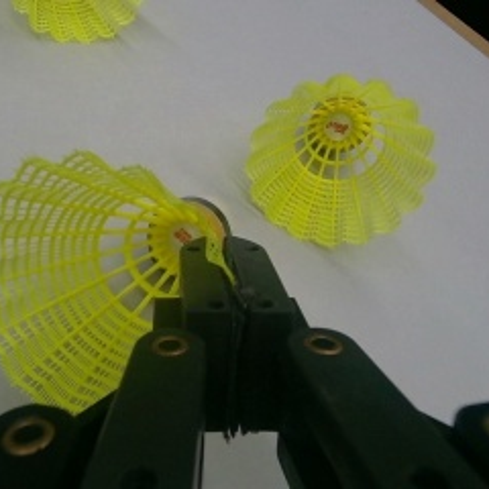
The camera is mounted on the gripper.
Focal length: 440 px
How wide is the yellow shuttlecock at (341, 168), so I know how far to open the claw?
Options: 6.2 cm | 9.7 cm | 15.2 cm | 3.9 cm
6.2 cm

